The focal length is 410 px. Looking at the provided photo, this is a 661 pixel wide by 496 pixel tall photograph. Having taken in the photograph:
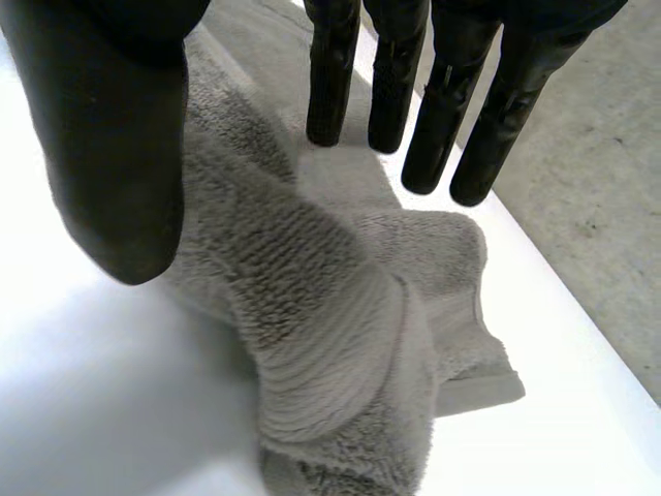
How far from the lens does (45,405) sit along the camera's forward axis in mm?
136

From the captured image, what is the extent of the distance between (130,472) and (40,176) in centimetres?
13.2

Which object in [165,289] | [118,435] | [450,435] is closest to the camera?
[118,435]

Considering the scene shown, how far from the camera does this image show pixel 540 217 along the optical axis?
23.89 inches

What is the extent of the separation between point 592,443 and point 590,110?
43.6cm

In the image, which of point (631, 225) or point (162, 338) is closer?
point (162, 338)

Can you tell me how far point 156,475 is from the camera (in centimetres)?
14.3

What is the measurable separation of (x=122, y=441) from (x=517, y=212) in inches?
24.42

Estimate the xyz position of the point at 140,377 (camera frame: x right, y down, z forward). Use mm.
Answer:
(-72, 51, 157)

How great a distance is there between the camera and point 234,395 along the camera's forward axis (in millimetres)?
176

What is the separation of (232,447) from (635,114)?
62.0 cm

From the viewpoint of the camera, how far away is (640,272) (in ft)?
1.74

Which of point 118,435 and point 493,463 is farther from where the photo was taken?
point 493,463

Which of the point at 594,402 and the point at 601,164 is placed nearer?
the point at 594,402

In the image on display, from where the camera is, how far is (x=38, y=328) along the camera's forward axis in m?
0.15

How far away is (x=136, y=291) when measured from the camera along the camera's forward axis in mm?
174

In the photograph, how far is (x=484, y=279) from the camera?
426 millimetres

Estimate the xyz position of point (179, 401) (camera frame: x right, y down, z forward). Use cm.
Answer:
(-5.8, 6.2, 16.0)

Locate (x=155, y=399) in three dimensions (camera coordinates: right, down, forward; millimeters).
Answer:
(-66, 59, 156)

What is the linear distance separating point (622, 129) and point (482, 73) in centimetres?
21.8

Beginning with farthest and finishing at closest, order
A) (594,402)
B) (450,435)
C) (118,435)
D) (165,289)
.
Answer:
1. (594,402)
2. (450,435)
3. (165,289)
4. (118,435)

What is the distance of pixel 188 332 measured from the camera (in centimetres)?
17.8

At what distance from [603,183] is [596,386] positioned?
0.28 metres
